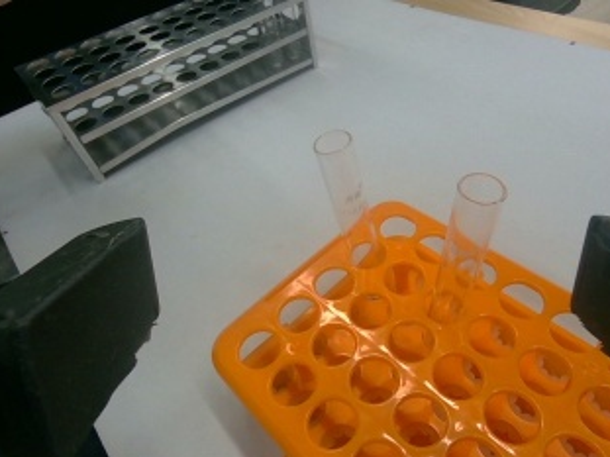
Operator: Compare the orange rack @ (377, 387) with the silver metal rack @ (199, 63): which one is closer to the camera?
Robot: Should be the orange rack.
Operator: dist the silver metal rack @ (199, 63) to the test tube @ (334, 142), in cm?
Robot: I'd say 28.2 centimetres.
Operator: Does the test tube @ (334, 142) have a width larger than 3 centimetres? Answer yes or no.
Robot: no
